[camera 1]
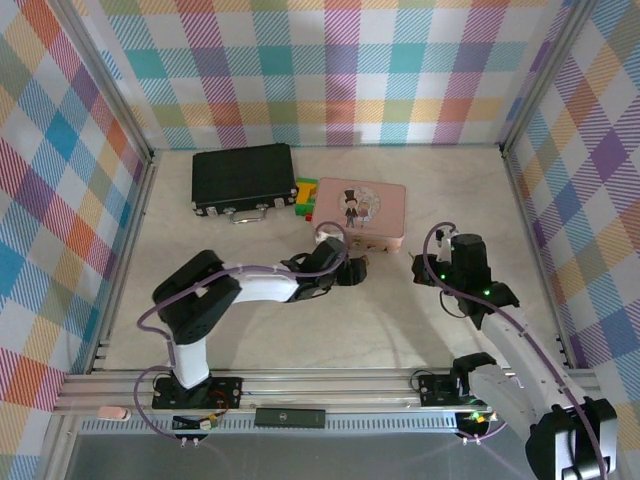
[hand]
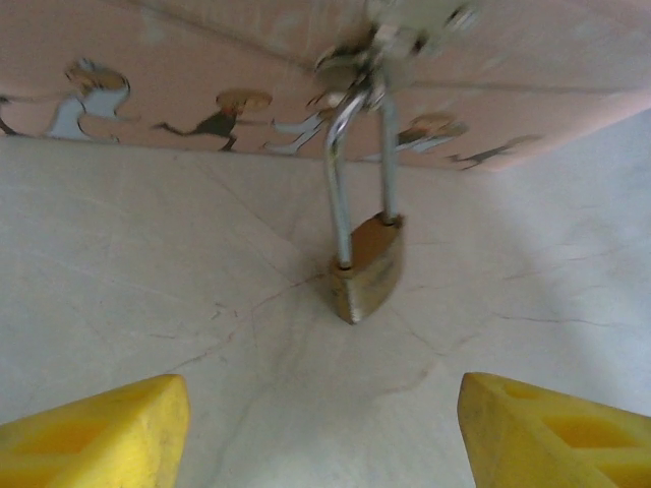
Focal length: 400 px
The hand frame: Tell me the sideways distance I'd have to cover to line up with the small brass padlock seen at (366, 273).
right 1.3 cm
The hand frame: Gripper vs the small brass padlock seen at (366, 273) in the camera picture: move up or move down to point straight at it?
up
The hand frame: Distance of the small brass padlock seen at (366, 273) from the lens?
11.7 cm
